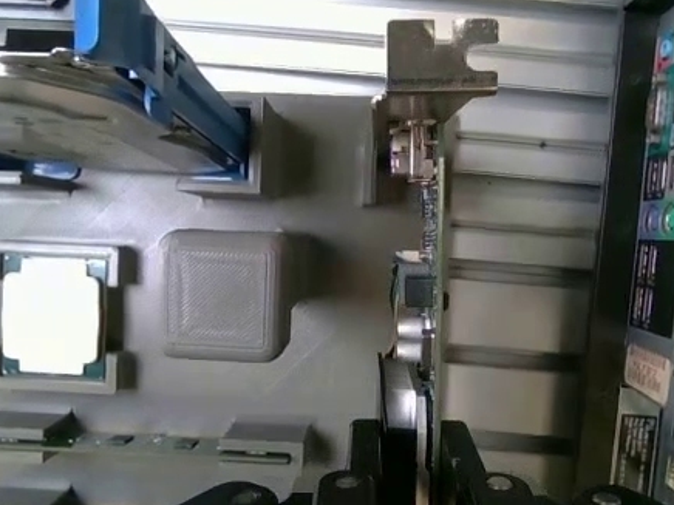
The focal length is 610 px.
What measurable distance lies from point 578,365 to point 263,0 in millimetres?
222

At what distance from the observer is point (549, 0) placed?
0.274m

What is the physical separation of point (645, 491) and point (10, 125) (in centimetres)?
28.2

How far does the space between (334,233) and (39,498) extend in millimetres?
176

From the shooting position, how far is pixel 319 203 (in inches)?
10.77

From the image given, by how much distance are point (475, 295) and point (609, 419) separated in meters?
0.079

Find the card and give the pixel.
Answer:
[419, 280]

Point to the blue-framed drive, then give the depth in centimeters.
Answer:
(20, 111), 16.5 centimeters

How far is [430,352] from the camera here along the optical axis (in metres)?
0.149

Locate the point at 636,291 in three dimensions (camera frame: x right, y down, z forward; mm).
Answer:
(127, 16, 252)

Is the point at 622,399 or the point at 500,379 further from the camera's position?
the point at 500,379

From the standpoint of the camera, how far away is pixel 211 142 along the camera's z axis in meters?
0.202

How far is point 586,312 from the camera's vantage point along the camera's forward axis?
274 millimetres

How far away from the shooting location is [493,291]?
10.93 inches

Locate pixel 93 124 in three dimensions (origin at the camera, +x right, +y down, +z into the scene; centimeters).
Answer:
(-6.8, -3.6, 17.3)

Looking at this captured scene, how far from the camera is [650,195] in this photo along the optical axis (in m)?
0.247

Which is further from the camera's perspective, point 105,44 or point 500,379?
point 500,379

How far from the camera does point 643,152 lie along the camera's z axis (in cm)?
25.3

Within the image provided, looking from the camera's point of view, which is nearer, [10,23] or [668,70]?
[10,23]
